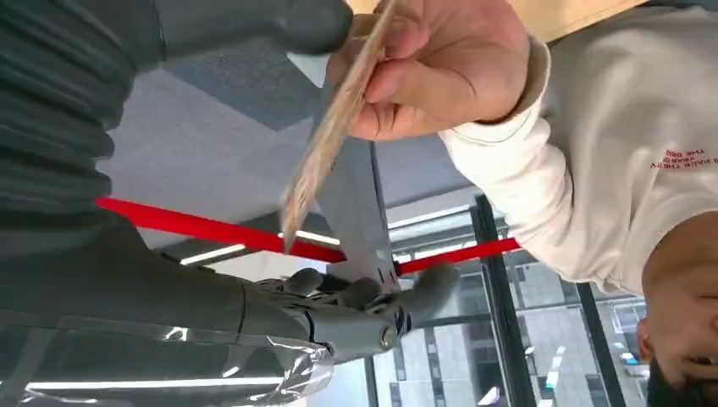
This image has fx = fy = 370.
Input: Can you estimate how far the spot at pixel [435, 197] is from the spot at pixel [361, 215]?
(A) 1.1 metres (B) 2.4 metres
Output: B
Input: As seen in the photo, which lies farther from the camera: the spot at pixel [435, 197] or the spot at pixel [361, 267]?
(A) the spot at pixel [361, 267] (B) the spot at pixel [435, 197]
Output: B
Input: From the camera, how far is the spot at pixel [239, 145]?
(A) 3.1 metres (B) 4.5 metres (C) 2.1 metres
Output: C
Input: Is the spot at pixel [212, 67] less than 0.9 metres from the camera?
(A) No (B) Yes
Output: A
